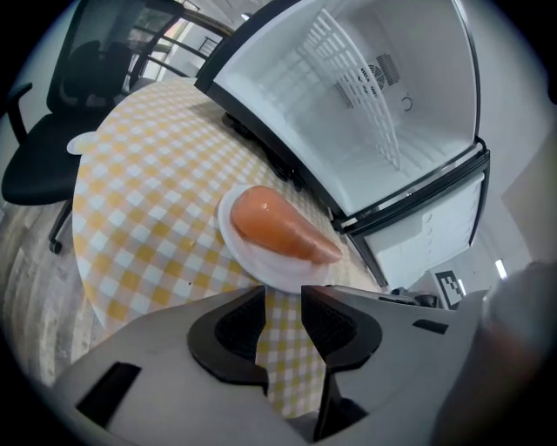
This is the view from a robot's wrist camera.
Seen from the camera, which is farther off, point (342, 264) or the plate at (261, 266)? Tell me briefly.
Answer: Farther: point (342, 264)
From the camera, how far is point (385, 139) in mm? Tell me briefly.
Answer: It's 224 mm away.
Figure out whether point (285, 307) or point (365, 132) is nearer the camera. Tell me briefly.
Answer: That's point (285, 307).
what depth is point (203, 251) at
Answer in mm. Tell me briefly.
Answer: The camera is 91 mm from point (203, 251).
